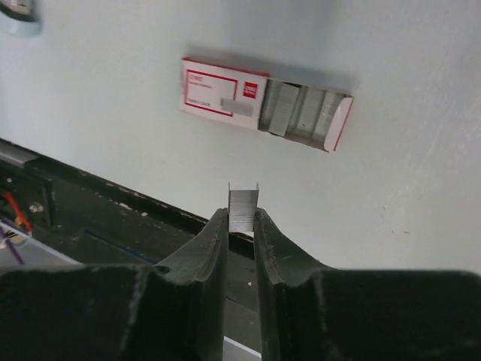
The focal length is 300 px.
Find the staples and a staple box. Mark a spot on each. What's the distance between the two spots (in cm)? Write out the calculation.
Staples: pixel (242, 201), depth ~ 13.1 cm
Staple box: pixel (263, 105), depth ~ 21.1 cm
Difference in the image plane ~ 6.5 cm
Depth difference = 21.1 - 13.1 = 8.0 cm
Straight-line distance = sqrt(difference in the image plane**2 + depth difference**2) = sqrt(6.5**2 + 8.0**2) = 10.3 cm
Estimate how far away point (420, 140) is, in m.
0.19
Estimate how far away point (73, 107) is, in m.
0.29
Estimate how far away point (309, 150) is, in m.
0.22
